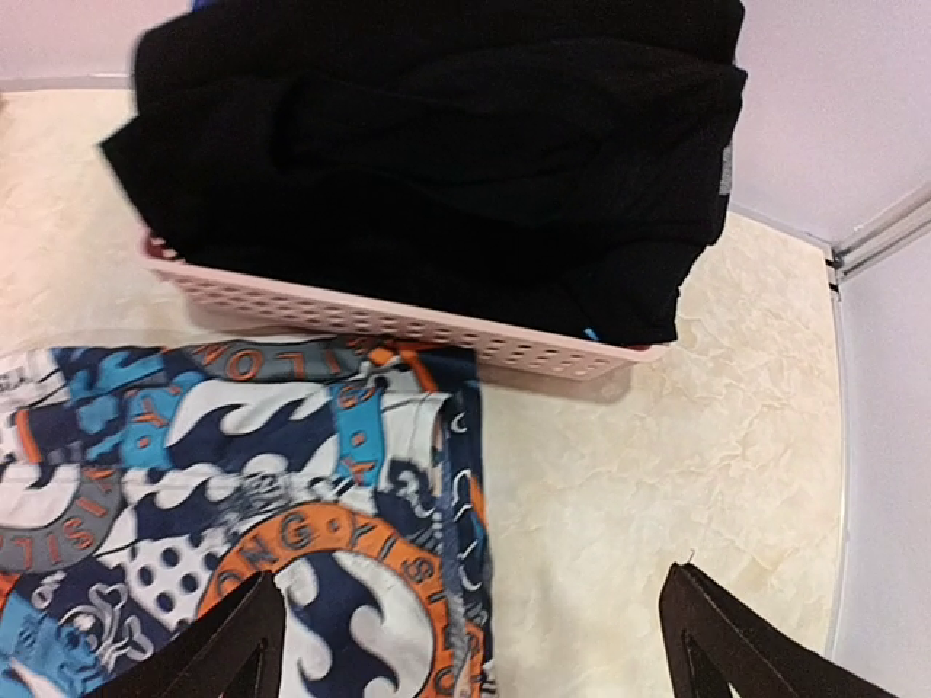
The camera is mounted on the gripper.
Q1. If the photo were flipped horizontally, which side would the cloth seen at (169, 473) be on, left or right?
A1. right

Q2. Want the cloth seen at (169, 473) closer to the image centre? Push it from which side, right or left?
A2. left

